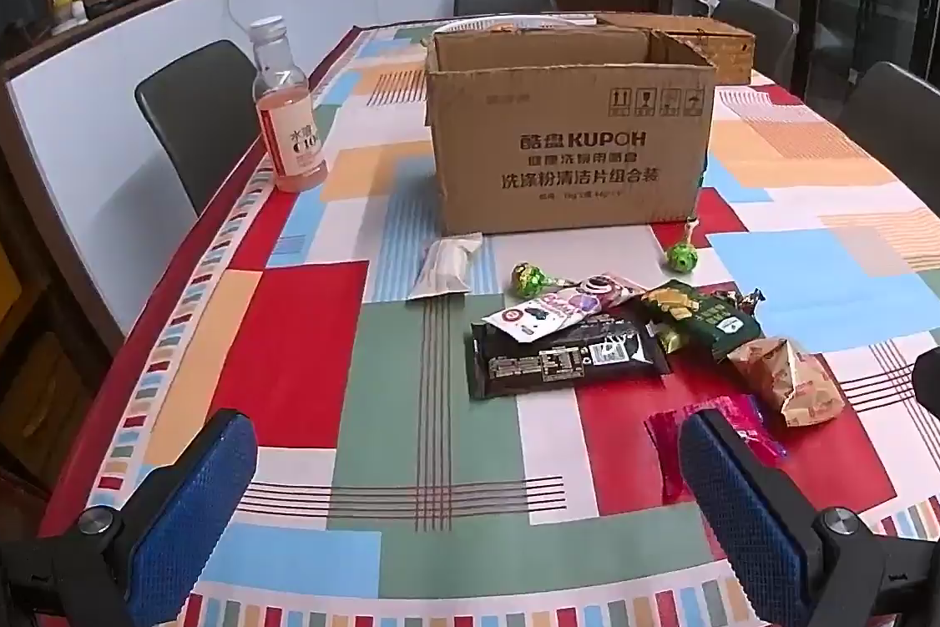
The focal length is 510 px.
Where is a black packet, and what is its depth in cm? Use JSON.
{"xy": [609, 346], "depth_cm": 31.8}
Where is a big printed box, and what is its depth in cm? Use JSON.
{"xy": [554, 127], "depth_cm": 38.3}
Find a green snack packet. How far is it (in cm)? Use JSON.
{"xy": [707, 319], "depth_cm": 31.2}
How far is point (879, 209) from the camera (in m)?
0.443
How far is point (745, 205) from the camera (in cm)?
46.4
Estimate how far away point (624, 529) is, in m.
0.235
